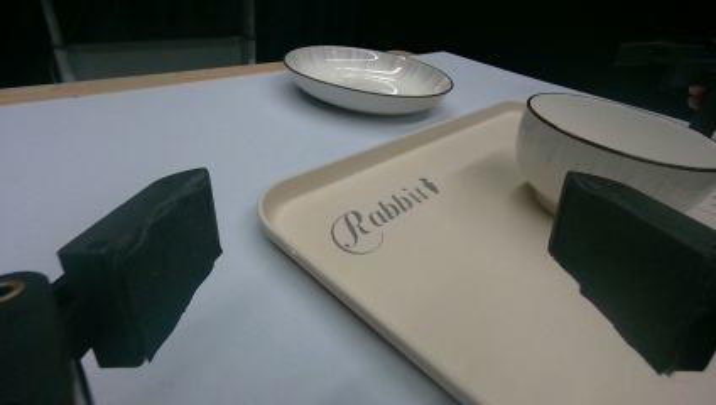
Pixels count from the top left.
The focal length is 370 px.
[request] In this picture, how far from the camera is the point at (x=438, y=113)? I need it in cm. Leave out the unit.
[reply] 39.8
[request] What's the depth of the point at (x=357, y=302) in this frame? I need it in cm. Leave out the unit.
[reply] 14.7
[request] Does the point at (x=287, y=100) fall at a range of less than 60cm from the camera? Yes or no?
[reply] Yes
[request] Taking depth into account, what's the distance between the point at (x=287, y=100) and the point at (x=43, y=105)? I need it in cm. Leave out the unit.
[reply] 19.4
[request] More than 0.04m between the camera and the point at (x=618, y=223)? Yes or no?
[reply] Yes
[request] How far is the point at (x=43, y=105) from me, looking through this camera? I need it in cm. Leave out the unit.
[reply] 27.6
